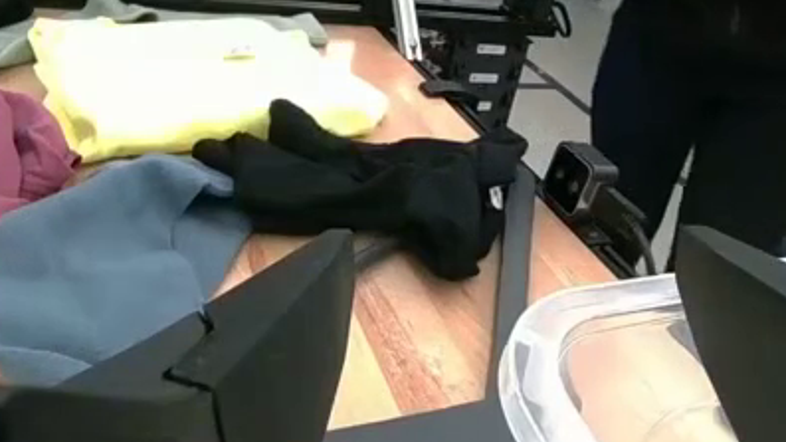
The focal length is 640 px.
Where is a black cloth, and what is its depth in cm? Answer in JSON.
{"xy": [319, 181], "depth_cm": 39.9}
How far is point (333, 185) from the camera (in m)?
0.401
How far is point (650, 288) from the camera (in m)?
0.172
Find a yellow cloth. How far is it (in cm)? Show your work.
Position in the image: (161, 84)
Endpoints: (46, 90), (377, 90)
Apparent size = 377 - 46 = 331 px
Actual size: about 25.3 cm
Distance from the camera = focal length * actual size / apparent size = 640 * 25.3 / 331 = 48.9 cm
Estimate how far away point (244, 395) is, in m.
0.065
